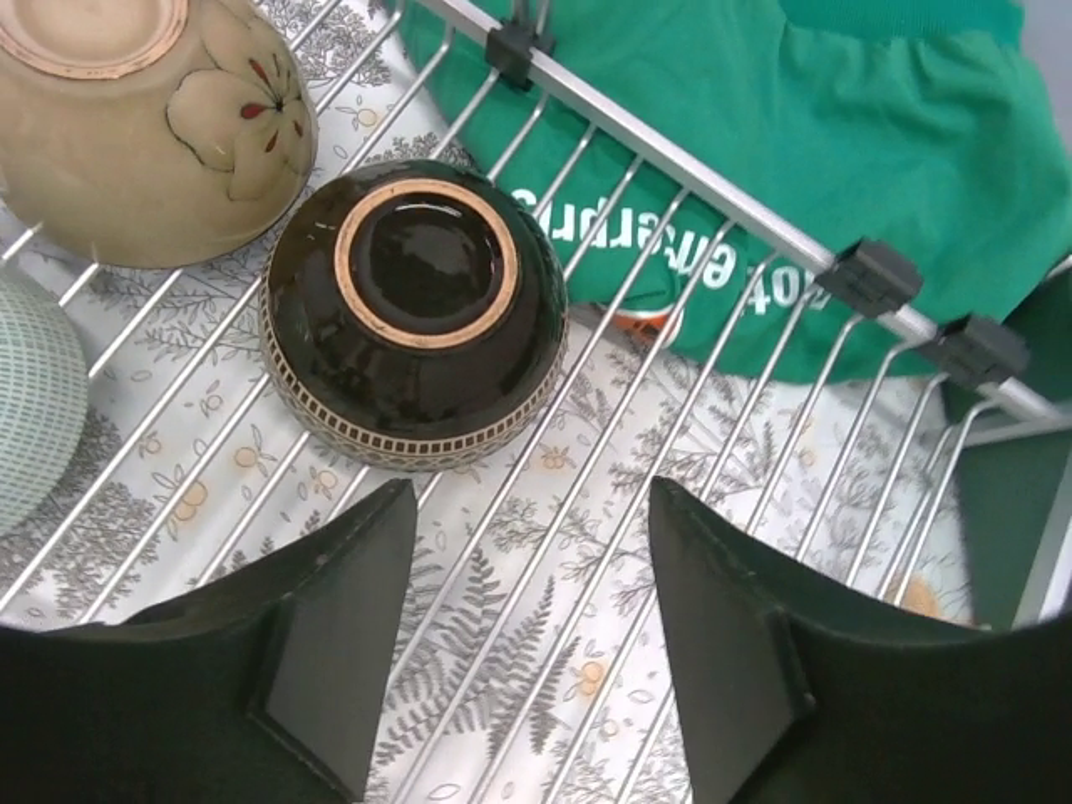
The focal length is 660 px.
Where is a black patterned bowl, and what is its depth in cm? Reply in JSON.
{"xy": [414, 288], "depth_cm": 19.2}
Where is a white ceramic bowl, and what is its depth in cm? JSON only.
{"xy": [42, 359], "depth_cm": 20.2}
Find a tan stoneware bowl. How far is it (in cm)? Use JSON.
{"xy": [158, 121], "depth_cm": 18.8}
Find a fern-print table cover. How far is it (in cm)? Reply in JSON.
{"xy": [146, 364], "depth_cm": 26.7}
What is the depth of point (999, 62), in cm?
29.2
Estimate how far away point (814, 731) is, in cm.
6.1
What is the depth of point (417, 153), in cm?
31.1
